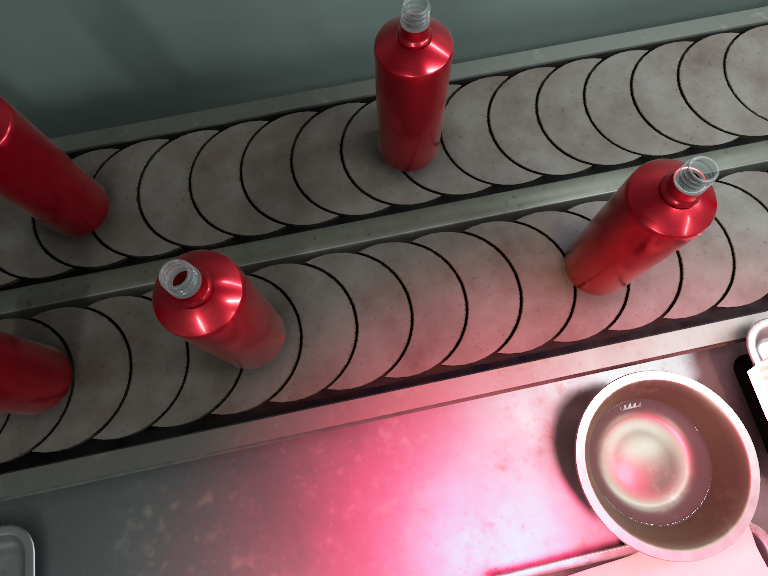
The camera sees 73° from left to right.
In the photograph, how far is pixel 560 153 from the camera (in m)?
0.707

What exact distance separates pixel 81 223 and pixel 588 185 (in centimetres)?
65.9

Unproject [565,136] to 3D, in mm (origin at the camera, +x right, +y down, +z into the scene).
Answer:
(250, -209, 715)

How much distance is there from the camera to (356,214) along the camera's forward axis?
68.5 cm

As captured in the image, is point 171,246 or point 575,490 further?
point 171,246

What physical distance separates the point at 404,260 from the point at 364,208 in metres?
0.090

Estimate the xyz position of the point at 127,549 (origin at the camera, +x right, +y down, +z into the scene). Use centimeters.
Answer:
(-30.7, 31.3, 62.0)

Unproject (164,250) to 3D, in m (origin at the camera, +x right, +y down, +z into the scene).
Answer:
(-0.286, -0.049, 0.674)

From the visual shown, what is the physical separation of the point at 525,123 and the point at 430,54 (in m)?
0.252

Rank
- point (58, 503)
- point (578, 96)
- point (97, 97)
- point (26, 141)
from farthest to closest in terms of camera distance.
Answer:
point (97, 97)
point (578, 96)
point (58, 503)
point (26, 141)

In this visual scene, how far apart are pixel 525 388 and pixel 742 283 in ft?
0.983

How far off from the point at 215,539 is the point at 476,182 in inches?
21.88

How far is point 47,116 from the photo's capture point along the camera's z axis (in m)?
0.980

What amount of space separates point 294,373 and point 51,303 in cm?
32.5

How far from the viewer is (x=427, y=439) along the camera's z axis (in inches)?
25.67

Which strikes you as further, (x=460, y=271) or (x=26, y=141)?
(x=460, y=271)

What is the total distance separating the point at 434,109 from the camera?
22.95 inches

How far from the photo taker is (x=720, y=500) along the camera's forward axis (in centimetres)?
58.8

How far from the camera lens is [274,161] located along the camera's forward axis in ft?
2.330

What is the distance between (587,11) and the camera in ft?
3.319

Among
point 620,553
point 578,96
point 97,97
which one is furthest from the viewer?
point 97,97

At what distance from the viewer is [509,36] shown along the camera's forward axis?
3.387 feet

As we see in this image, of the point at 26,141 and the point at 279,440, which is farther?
the point at 279,440
